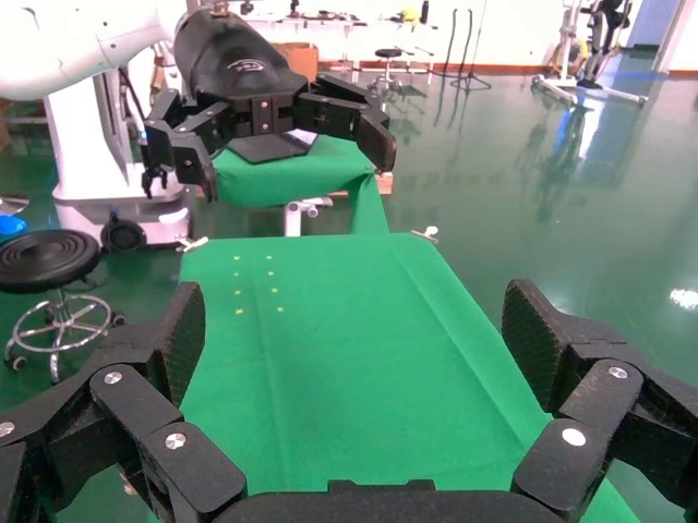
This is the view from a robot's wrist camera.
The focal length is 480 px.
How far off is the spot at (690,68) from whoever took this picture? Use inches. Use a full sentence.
Measured from the camera, the spot at (690,68) is 214.5 inches away.
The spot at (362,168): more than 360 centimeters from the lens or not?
no
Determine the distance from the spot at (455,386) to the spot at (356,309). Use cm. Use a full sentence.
Between the spot at (455,386) and the spot at (356,309), the distance is 22.9 centimeters.
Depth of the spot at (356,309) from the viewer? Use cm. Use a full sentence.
From the lens, the spot at (356,309) is about 85.4 centimeters away.
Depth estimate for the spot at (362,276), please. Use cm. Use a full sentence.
Relative to the camera, the spot at (362,276) sits at a depth of 94.5 centimeters.
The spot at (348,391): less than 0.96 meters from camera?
yes
